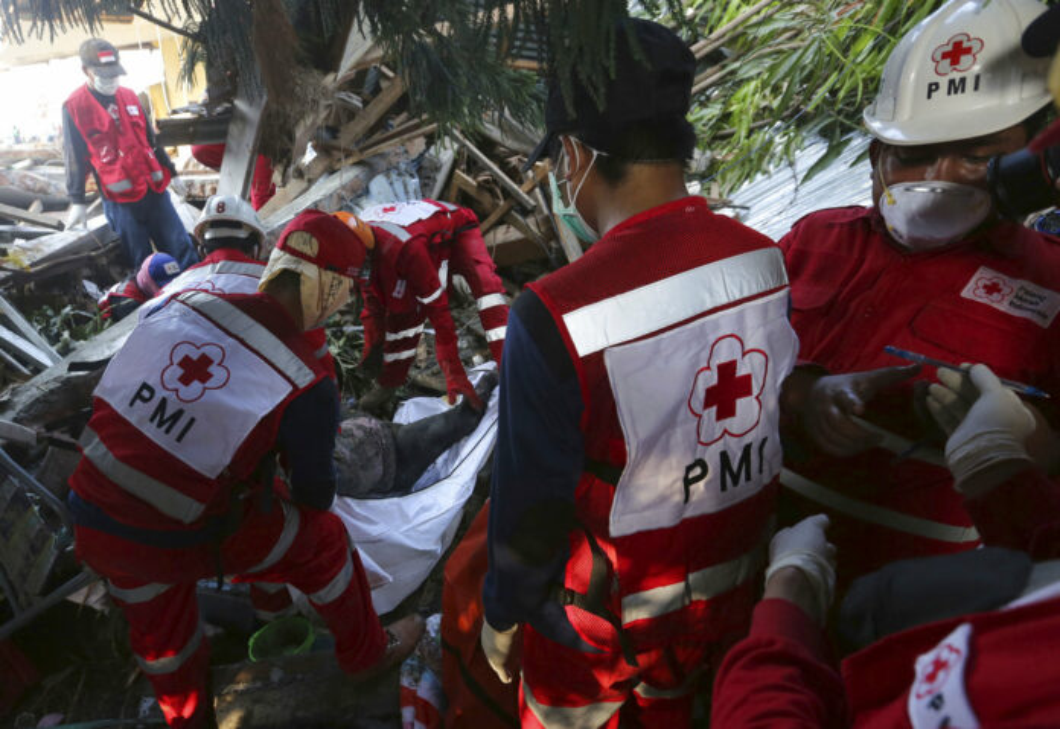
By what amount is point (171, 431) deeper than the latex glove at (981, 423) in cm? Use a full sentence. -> Relative to the latex glove at (981, 423), point (171, 431) is further back by 42.5 centimetres.
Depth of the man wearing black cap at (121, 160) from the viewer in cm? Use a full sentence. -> The camera sees the man wearing black cap at (121, 160) at a depth of 355.1 centimetres.
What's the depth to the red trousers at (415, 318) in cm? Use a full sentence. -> The camera is separated from the red trousers at (415, 318) by 268.3 centimetres.
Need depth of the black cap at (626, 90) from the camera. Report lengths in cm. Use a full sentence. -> From the lens, the black cap at (626, 90) is about 103.0 centimetres away.
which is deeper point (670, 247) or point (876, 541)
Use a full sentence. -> Out of point (670, 247) and point (876, 541), the one further from the camera is point (876, 541).
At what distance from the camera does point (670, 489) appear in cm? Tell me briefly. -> Point (670, 489) appears at a camera distance of 104.7 centimetres.
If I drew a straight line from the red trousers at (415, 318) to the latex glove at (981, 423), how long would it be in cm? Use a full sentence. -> The straight-line distance between the red trousers at (415, 318) and the latex glove at (981, 423) is 199.4 centimetres.
